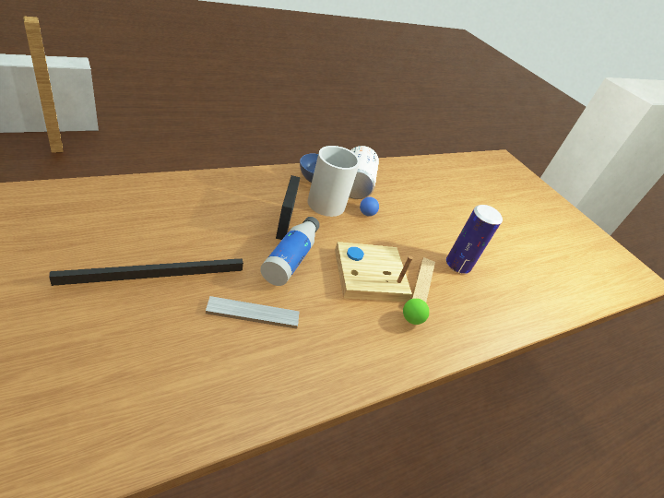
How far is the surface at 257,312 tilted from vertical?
About 90 deg

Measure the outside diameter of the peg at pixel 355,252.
About 0.030 meters

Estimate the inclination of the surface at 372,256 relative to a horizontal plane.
About 0 deg

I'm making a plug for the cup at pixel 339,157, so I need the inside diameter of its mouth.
About 0.071 meters

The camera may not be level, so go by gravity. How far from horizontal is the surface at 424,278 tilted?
About 0 deg

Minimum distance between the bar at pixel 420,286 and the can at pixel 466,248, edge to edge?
About 0.036 meters

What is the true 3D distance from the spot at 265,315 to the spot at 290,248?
About 0.122 meters

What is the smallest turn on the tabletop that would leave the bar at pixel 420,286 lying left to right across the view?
About 71 deg

